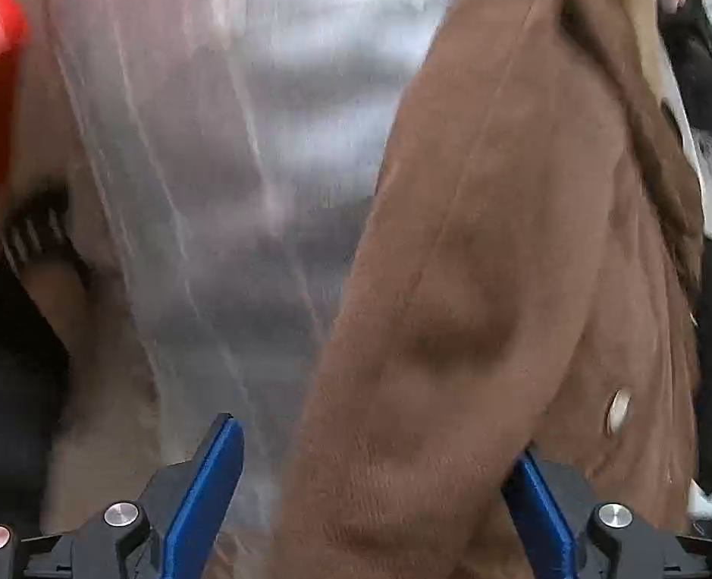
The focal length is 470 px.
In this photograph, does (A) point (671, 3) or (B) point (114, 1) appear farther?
(A) point (671, 3)

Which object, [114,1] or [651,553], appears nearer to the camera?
[651,553]

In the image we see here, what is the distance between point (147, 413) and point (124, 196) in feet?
0.663

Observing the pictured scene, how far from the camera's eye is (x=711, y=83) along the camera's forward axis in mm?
1006

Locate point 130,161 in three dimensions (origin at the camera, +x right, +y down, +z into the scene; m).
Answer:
(-0.103, -0.059, 0.189)

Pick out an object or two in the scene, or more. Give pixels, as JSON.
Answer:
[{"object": "clear plastic garment cover", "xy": [244, 80]}, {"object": "large brown jacket", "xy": [489, 278]}]

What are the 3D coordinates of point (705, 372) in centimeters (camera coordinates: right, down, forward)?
(55.2, 12.7, 57.7)

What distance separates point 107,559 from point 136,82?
0.576ft

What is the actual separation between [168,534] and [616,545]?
0.263 feet

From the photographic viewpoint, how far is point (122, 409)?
13.17 inches

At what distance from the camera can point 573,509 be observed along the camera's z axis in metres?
0.077

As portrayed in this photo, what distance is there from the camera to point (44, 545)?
2.54 inches

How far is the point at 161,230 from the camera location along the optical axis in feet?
0.636

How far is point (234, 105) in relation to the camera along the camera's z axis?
0.149m

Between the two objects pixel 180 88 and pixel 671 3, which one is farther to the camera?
pixel 671 3

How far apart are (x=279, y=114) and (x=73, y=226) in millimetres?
289

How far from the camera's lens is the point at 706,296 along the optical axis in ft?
2.050

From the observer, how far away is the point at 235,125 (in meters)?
0.151
